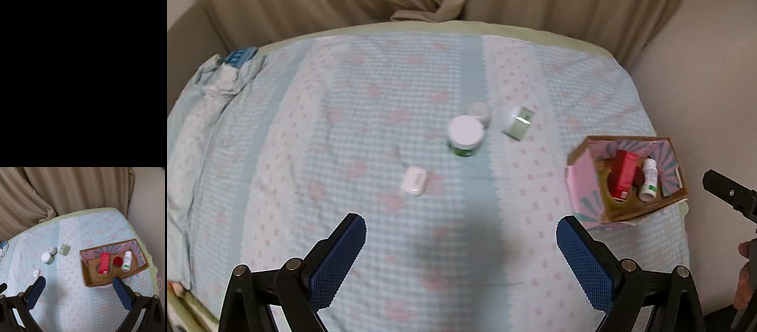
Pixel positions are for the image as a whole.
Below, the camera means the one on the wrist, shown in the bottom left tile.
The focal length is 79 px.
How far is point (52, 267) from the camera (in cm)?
49.2
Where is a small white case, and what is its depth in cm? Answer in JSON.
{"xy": [36, 273], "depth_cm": 48.5}
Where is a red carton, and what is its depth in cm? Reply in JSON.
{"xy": [104, 263], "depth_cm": 34.8}
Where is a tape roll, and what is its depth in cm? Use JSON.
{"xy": [105, 276], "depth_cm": 36.9}
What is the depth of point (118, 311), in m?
0.275
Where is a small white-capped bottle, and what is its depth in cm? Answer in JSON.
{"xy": [52, 250], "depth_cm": 50.2}
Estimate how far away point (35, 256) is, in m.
0.568
